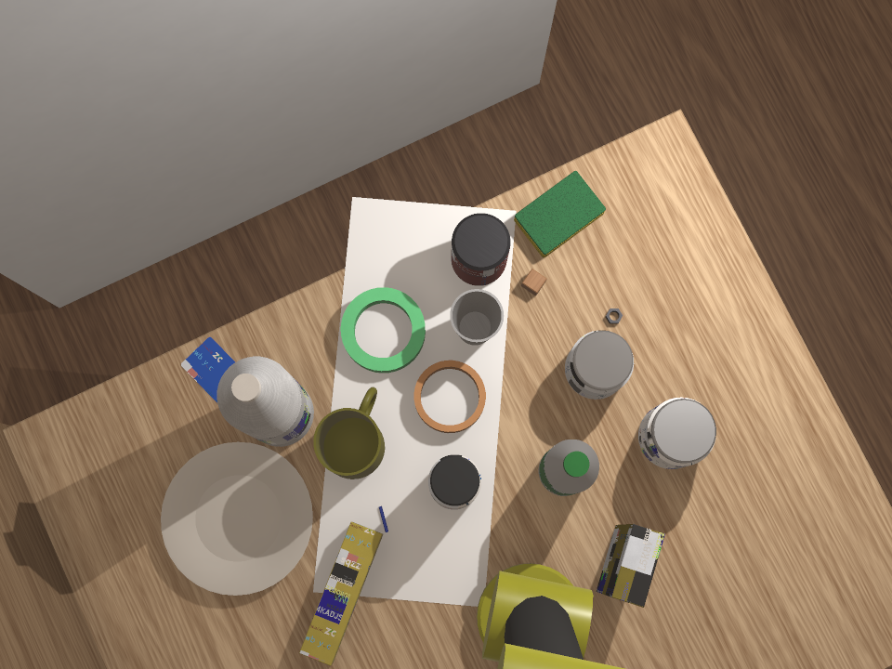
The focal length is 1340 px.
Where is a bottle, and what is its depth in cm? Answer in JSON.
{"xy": [569, 467], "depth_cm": 156.5}
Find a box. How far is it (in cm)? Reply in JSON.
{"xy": [630, 563], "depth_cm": 156.0}
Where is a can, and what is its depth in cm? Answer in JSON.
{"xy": [479, 249], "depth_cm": 166.8}
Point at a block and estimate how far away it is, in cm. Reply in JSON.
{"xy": [533, 282], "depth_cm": 175.0}
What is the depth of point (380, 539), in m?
1.696
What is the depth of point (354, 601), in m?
1.675
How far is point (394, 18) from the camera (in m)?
1.951
